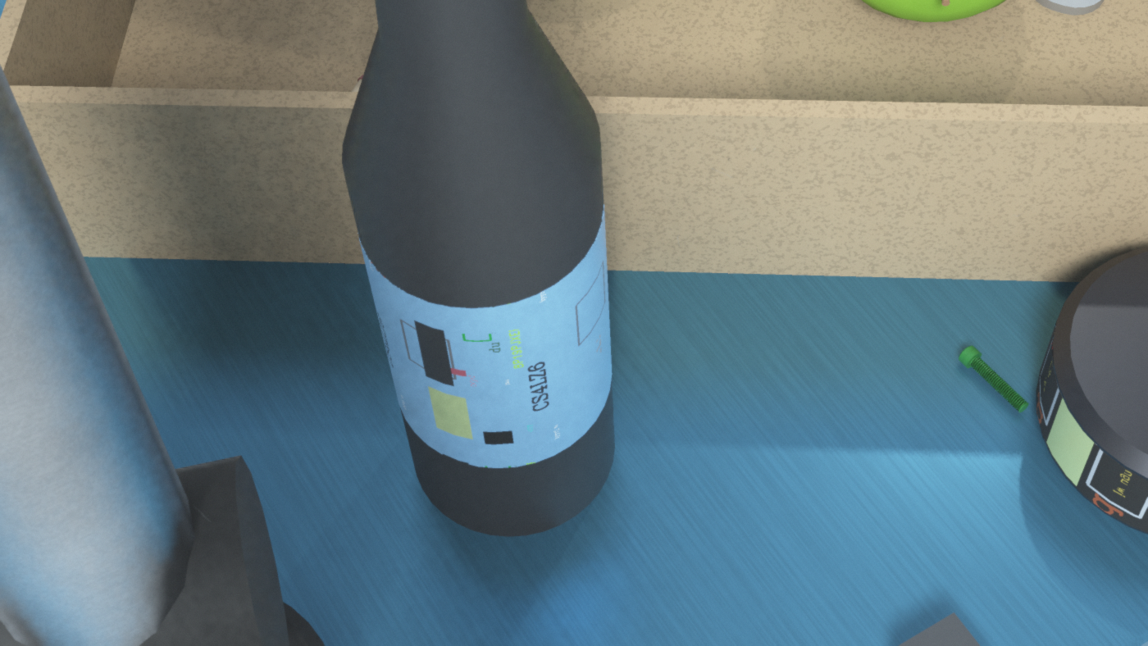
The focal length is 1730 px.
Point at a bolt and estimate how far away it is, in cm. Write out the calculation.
Location: (991, 377)
Edge pixels: (962, 350), (1026, 407)
Size in pixels = sqrt((1026 - 962)^2 + (407 - 350)^2) = 86 px
True size: about 2.5 cm
Distance = focal length * true size / size in pixels = 1730 * 2.5 / 86 = 50.3 cm
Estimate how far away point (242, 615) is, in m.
0.358
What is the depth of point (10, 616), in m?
0.344
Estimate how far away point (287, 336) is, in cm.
53.9
